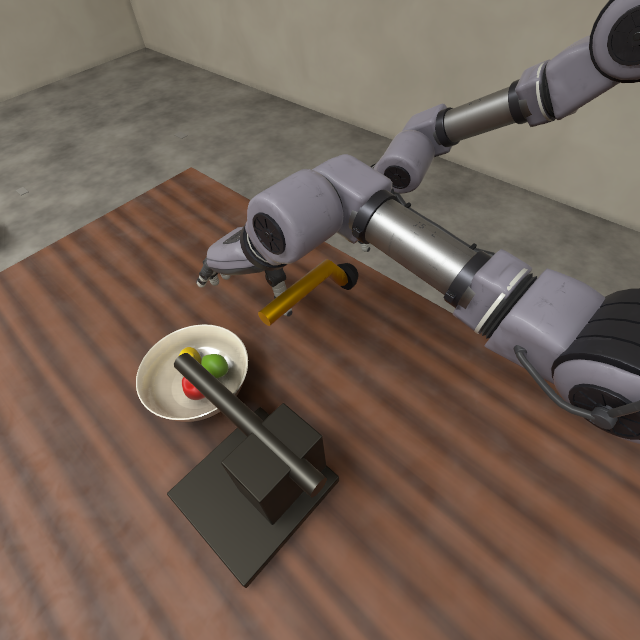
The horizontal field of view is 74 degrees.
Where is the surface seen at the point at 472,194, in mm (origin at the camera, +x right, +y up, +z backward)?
(793, 652, -2217)

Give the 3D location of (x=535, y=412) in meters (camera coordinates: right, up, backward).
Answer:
(0.279, -0.120, -0.551)

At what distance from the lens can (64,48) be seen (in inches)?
135.49

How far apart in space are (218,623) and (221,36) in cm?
362.0

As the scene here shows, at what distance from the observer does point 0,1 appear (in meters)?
3.031

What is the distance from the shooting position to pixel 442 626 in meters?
0.418

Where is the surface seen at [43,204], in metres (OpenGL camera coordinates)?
(-1.555, 0.650, -2.399)

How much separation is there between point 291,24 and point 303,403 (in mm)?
2793

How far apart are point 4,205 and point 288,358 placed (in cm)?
259.5

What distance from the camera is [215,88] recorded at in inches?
127.24

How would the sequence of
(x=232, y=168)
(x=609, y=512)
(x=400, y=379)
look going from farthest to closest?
(x=232, y=168), (x=400, y=379), (x=609, y=512)

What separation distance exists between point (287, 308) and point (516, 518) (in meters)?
0.346

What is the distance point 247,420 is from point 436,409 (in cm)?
25.4

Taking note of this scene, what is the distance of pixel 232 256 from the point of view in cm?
49.7

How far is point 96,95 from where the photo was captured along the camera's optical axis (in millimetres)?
3284

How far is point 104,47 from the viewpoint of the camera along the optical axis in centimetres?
364.4

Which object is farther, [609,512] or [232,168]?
[232,168]

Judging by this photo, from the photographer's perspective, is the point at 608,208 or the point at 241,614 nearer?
the point at 241,614

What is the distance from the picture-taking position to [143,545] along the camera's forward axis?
48.0 centimetres

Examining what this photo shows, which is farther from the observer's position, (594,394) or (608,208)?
(608,208)

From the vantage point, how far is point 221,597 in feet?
1.458

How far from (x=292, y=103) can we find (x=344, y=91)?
0.510m

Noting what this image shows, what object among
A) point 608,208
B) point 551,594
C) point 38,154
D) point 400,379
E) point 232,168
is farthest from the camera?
point 38,154
